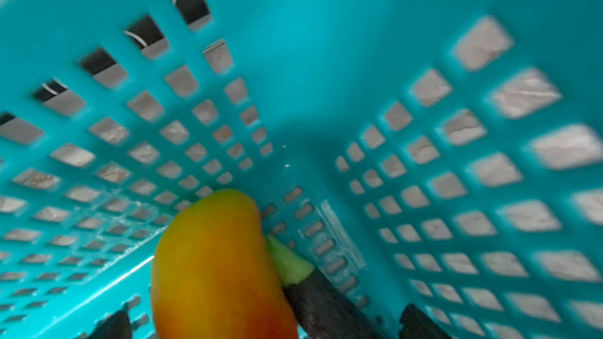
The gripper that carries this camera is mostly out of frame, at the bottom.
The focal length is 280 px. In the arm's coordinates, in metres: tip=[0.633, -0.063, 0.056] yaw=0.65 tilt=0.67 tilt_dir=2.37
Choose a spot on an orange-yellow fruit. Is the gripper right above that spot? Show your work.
Orange-yellow fruit: pixel (224, 321)
Going straight down, the gripper lands at: (264, 326)
Error right in the image ≈ -0.011 m
Error up in the image ≈ 0.006 m
Image right, in the arm's axes = (cos(yaw), sin(yaw)) = (cos(0.65), sin(0.65)) = (0.796, 0.605)
Image up, in the arm's axes = (-sin(yaw), cos(yaw)) = (-0.605, 0.796)
Move = error right * image right + error up * image up = -0.011 * (0.796, 0.605) + 0.006 * (-0.605, 0.796) = (-0.012, -0.002) m
New position = tip + move = (0.633, -0.063) + (-0.012, -0.002) = (0.621, -0.065) m
Distance to move = sqrt((-0.012)^2 + (-0.002)^2) = 0.012 m
Lined up (within 0.02 m)? 0.012 < 0.02, so yes
